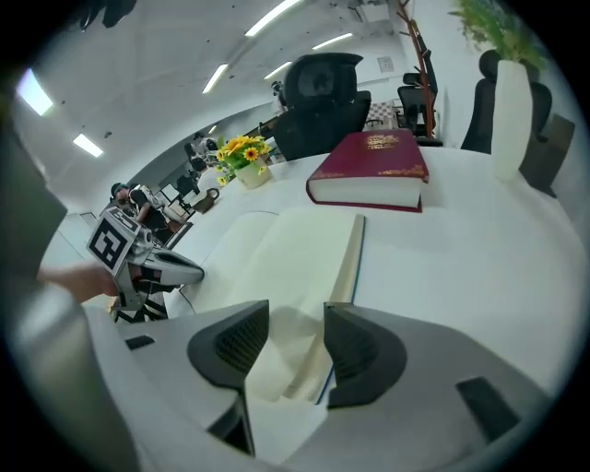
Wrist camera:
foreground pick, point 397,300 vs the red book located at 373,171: point 397,300
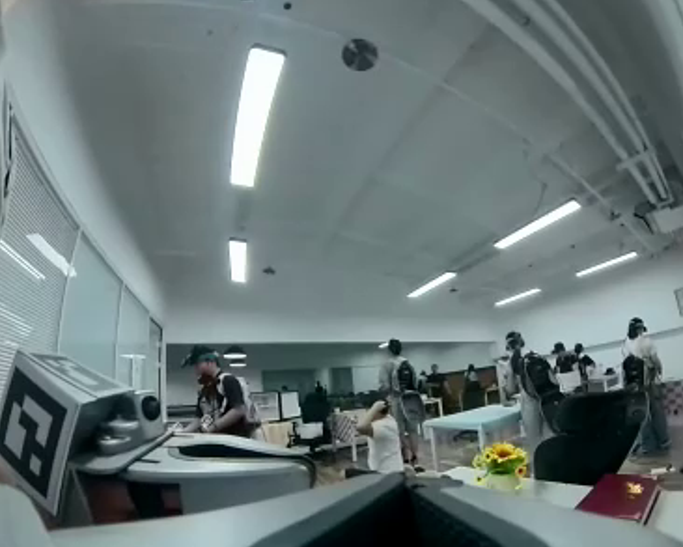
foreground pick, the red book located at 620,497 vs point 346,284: the red book located at 620,497
